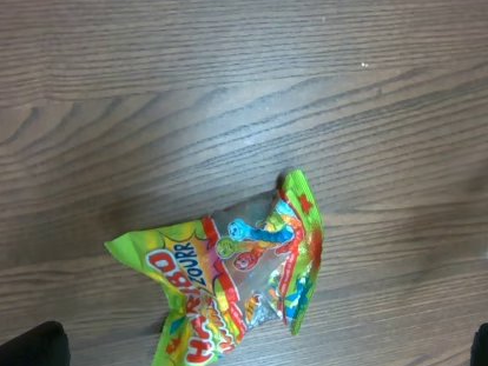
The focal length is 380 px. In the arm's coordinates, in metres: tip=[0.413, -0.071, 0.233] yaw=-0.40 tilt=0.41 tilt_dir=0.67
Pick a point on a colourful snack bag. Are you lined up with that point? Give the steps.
Colourful snack bag: pixel (232, 261)
Going straight down, the gripper lands at: (210, 226)
Error right in the picture: about 0.015 m
Error up in the picture: about -0.025 m
Picture right, in the arm's axes = (cos(yaw), sin(yaw)) = (cos(-0.40), sin(-0.40)) = (0.921, -0.389)
Picture up, in the arm's axes = (-sin(yaw), cos(yaw)) = (0.389, 0.921)
Move = error right * picture right + error up * picture up = 0.015 * (0.921, -0.389) + (-0.025) * (0.389, 0.921) = (0.004, -0.029) m
New position = tip + move = (0.413, -0.071) + (0.004, -0.029) = (0.417, -0.100) m
Distance to move = sqrt(0.004^2 + (-0.029)^2) = 0.029 m
Lined up (within 0.02 m)? 0.029 >= 0.02, so no
